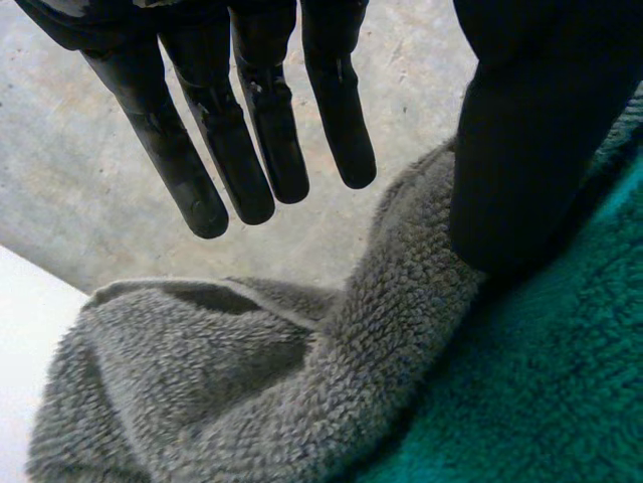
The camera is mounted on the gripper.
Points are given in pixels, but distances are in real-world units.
The point at 373,92 lies at a distance from the point at 184,228 of about 263 mm.
The point at 127,261 sits 420 mm from the camera.
The camera sees the point at 157,257 at a depth of 424 mm.
The actual distance between the point at 116,191 and the point at 92,243 is close to 60 mm.
The camera's distance to the point at 184,228 comes out to 427 mm.
